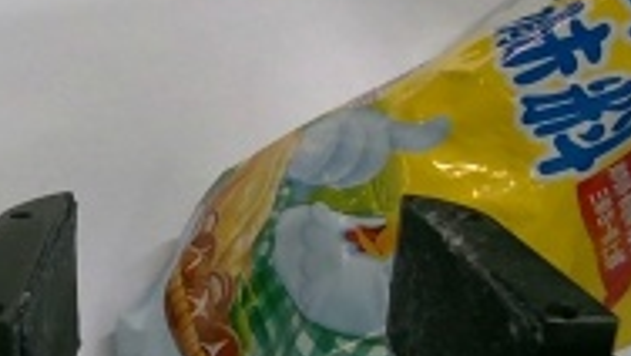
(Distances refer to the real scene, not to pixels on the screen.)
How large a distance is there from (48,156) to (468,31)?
0.262m

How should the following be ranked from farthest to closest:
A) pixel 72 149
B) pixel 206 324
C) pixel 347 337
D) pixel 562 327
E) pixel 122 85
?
pixel 122 85 → pixel 72 149 → pixel 206 324 → pixel 347 337 → pixel 562 327

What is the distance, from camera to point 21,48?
22.4 centimetres

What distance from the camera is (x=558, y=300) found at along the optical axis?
0.261ft

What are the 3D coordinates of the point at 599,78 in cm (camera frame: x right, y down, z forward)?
(5.4, -1.9, 16.0)

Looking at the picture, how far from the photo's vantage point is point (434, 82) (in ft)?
0.566

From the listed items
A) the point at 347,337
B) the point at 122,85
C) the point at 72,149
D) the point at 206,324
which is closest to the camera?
the point at 347,337

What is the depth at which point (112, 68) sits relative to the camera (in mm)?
245

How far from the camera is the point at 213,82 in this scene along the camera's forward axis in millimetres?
273

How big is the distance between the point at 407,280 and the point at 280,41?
220 mm

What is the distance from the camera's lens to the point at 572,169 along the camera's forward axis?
151 mm

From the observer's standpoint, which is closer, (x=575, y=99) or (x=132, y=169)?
(x=575, y=99)

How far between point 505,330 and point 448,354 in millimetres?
14

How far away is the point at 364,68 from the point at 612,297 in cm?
23.2

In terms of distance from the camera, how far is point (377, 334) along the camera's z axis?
14.3 cm

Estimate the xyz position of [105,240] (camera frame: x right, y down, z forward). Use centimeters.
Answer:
(-6.2, 1.8, 21.0)

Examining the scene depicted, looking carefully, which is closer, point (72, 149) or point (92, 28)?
point (72, 149)

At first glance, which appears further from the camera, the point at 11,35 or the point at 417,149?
the point at 11,35

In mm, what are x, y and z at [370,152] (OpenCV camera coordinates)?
(11, -5, 168)

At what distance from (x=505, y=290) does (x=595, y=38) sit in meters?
0.098

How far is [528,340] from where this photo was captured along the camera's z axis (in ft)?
0.250

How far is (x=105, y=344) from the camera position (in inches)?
7.57

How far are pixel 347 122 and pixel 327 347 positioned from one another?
0.189ft
